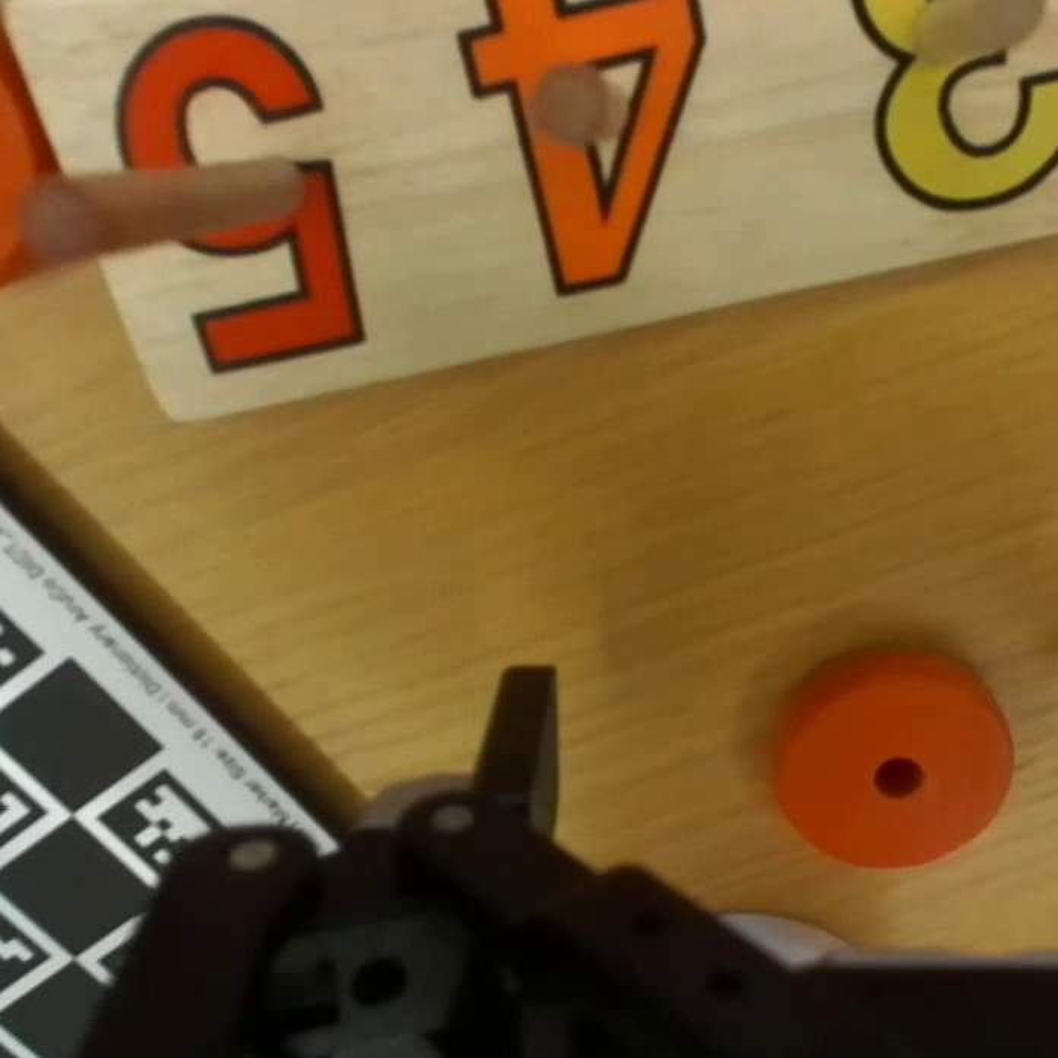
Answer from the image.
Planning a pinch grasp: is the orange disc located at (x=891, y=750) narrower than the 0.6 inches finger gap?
No.
